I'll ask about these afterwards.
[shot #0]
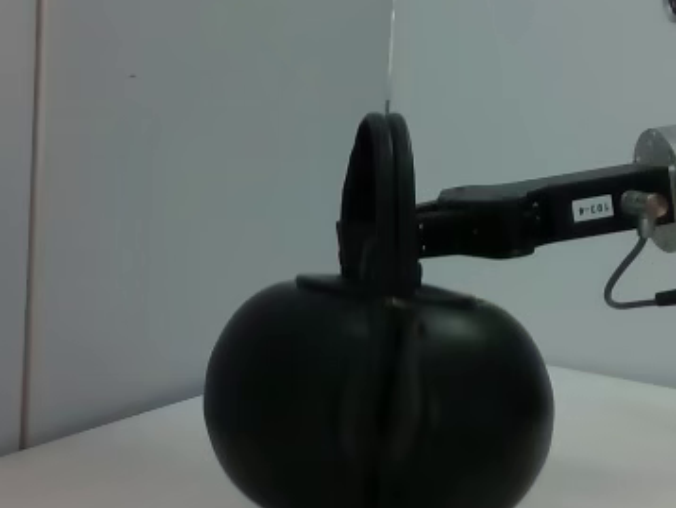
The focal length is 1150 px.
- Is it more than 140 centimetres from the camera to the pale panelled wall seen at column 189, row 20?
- no
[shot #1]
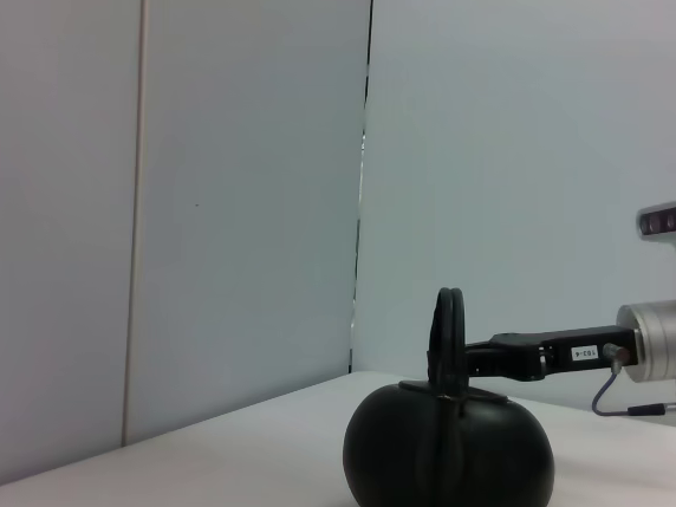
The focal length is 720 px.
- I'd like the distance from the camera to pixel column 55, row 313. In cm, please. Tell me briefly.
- 54.9 centimetres from the camera.
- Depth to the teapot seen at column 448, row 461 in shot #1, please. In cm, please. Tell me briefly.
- Depth: 41.5 centimetres.
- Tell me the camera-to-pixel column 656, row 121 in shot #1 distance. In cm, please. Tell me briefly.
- The depth is 79.4 centimetres.
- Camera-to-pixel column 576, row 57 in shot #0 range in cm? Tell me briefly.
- Depth: 88.6 centimetres.
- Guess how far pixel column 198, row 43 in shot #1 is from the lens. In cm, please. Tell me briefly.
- 65.7 centimetres, roughly.
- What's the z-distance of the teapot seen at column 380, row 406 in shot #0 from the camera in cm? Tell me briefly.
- Around 38.2 centimetres.
